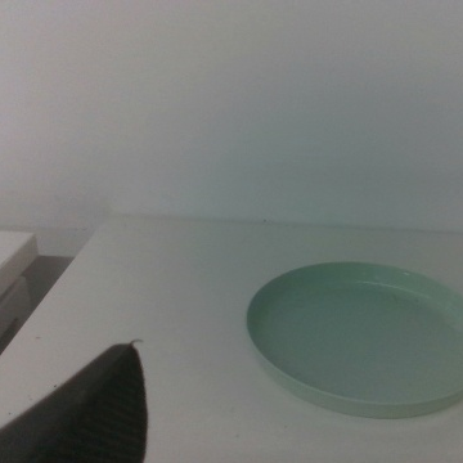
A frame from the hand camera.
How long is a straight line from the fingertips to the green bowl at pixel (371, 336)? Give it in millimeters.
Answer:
356
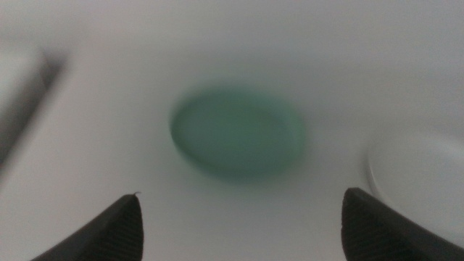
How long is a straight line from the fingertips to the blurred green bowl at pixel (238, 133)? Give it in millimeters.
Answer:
377
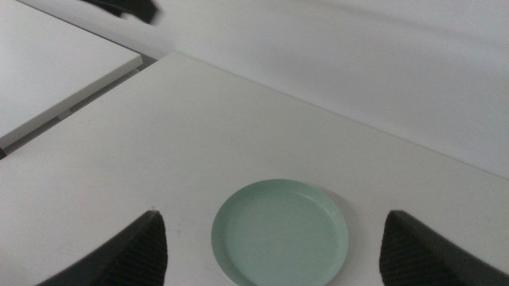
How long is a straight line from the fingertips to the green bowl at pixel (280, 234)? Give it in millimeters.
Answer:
410
